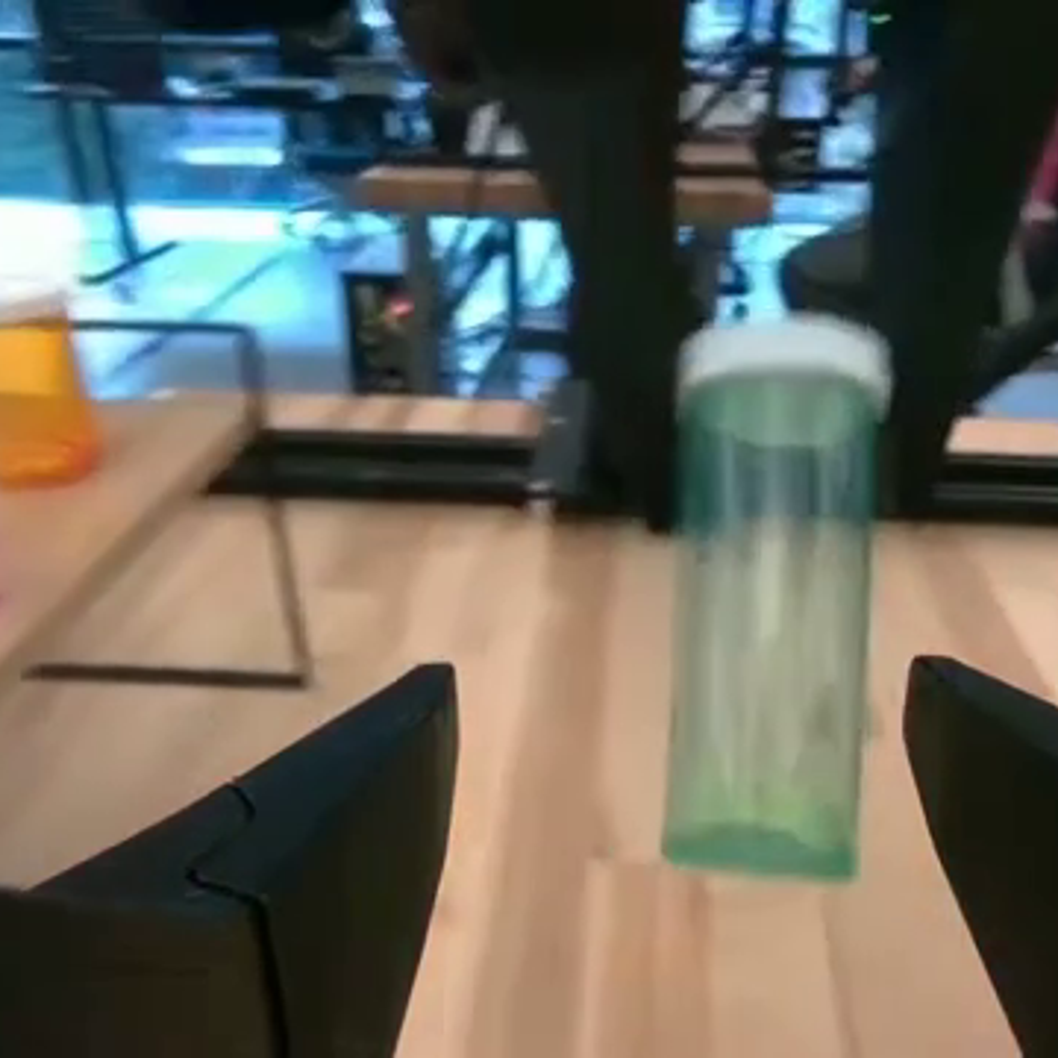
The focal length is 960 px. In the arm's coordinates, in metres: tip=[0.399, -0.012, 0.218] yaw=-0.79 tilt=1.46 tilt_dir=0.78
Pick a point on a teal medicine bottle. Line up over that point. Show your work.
Teal medicine bottle: pixel (777, 601)
Spot straight below the gripper: (682, 704)
Offset right in the picture ~ 0.011 m
Offset up in the picture ~ 0.001 m
Picture right, in the arm's axes = (cos(yaw), sin(yaw)) = (cos(-0.79), sin(-0.79)) = (0.704, -0.710)
Picture up, in the arm's axes = (-sin(yaw), cos(yaw)) = (0.710, 0.704)
Move = offset right * picture right + offset up * picture up = 0.011 * (0.704, -0.710) + 0.001 * (0.710, 0.704) = (0.008, -0.007) m
Goal = tip + move = (0.399, -0.012) + (0.008, -0.007) = (0.407, -0.019) m
Distance to move = sqrt(0.008**2 + (-0.007)**2) = 0.011 m
Already lined up (within 0.02 m)? 0.011 < 0.02, so yes
